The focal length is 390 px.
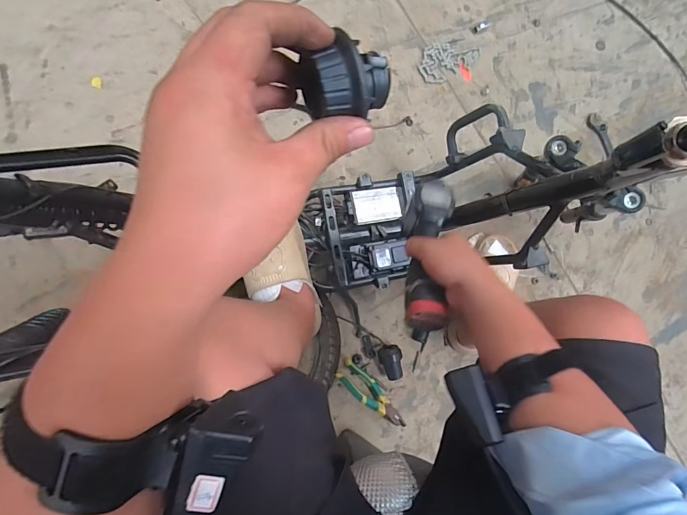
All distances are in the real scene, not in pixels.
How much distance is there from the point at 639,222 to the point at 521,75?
50.0 cm

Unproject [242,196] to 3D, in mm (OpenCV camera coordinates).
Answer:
(-44, -27, 177)

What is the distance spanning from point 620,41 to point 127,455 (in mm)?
1353

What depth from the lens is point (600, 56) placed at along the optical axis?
98.7cm

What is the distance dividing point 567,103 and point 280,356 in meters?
1.00

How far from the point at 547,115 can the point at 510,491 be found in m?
0.95

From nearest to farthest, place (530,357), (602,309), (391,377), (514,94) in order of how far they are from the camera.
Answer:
(530,357), (602,309), (391,377), (514,94)

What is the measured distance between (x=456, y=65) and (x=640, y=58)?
53.3cm

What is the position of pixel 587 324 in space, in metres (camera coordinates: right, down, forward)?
(0.251, 0.069, 0.374)

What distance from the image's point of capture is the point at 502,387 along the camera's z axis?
33.9 centimetres

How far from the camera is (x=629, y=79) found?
98.5 cm

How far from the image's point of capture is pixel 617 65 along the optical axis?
986mm

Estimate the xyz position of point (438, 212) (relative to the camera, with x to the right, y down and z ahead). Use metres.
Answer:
(0.125, -0.059, 0.495)

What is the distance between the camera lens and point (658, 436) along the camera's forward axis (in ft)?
1.18

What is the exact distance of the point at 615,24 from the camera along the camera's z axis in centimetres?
99.3

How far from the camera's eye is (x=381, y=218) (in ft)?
2.68

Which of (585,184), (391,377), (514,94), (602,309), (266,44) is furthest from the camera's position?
(514,94)

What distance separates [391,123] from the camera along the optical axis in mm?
946

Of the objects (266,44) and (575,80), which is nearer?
(266,44)

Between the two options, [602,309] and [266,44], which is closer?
[266,44]

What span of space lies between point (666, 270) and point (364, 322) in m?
0.80

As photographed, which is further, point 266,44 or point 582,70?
point 582,70

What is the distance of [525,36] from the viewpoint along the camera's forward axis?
3.215 feet
